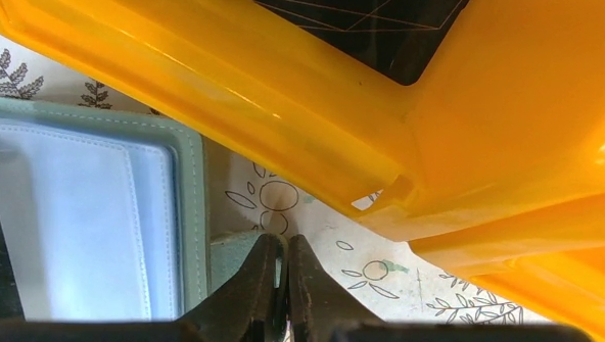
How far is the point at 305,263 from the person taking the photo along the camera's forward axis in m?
0.112

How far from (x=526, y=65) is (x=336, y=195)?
4.8 cm

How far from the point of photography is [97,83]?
136mm

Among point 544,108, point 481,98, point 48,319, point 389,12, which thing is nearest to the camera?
point 544,108

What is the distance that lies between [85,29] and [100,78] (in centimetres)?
1.3

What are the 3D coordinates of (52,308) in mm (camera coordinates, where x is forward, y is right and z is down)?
(150, -89, 49)

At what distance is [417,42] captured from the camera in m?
0.121

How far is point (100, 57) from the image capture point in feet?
0.318

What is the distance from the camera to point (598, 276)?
9.9 cm

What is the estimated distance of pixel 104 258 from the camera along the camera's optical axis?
5.59 inches

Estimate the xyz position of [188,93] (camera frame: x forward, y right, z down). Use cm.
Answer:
(9.6, -2.5, -1.7)

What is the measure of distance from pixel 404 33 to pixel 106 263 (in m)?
0.116

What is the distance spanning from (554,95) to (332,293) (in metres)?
0.054

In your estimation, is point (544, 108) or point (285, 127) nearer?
point (544, 108)

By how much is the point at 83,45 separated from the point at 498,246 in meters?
0.096

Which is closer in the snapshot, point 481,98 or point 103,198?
point 481,98

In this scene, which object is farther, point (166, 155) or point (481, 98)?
point (166, 155)

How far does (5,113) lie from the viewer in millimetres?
134

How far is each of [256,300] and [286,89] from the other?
4.3 cm

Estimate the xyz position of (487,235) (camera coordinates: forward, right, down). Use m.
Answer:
(0.086, 0.036, 0.013)

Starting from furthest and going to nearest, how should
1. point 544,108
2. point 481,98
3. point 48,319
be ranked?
point 48,319 → point 481,98 → point 544,108

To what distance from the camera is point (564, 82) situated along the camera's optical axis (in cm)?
6.8

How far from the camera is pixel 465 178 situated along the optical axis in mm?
82
